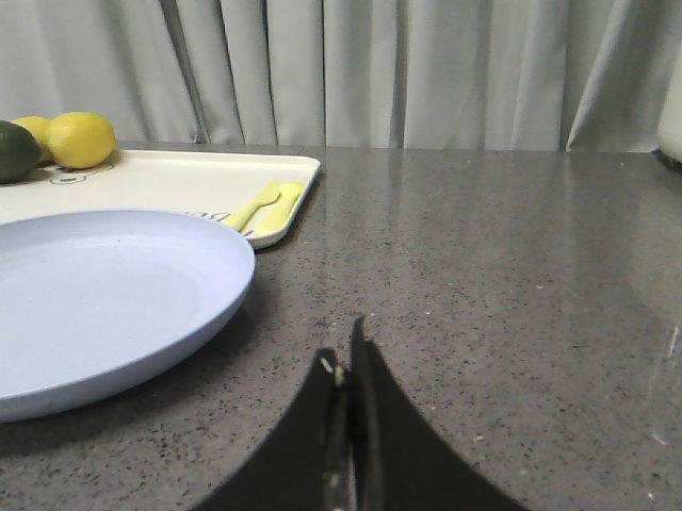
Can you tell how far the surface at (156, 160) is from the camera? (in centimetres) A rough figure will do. 65 cm
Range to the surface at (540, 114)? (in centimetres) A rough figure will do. 70 cm
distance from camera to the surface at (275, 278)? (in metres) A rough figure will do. 0.37 m
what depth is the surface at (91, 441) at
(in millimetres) 228 mm
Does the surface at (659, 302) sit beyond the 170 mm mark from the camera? yep
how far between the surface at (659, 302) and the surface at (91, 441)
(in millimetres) 335 mm
